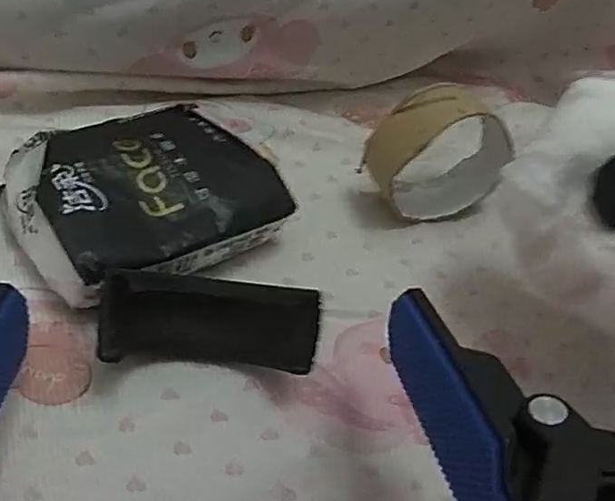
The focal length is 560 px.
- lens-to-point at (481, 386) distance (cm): 8.9
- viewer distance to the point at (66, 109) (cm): 17.5
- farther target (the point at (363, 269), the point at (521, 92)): point at (521, 92)
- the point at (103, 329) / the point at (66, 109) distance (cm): 9.7
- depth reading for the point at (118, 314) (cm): 11.7
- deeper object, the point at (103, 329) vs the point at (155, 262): point at (155, 262)
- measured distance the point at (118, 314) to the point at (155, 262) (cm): 2.1
